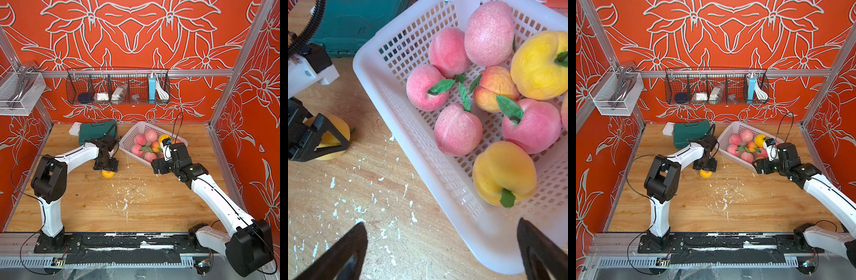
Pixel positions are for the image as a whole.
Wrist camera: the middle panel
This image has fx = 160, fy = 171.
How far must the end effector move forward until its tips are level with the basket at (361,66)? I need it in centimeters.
21.1
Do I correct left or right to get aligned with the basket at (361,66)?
left
